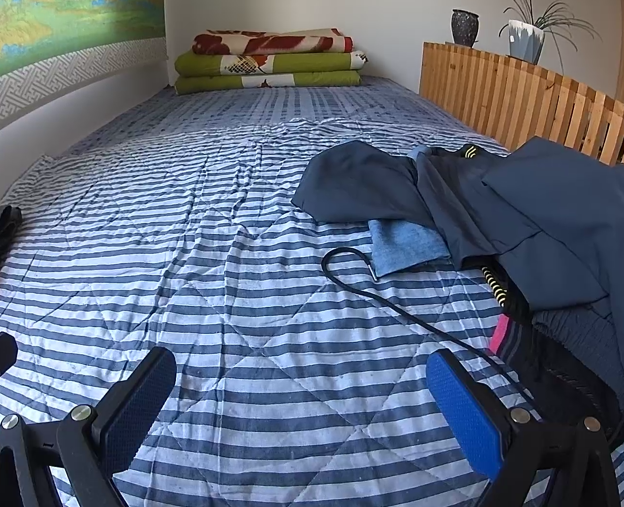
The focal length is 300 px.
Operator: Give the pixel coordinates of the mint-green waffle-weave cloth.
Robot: not in this picture
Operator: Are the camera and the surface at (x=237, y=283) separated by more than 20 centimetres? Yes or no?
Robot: yes
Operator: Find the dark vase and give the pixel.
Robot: (x=464, y=28)
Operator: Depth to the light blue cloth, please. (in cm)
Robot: approximately 28.4 centimetres
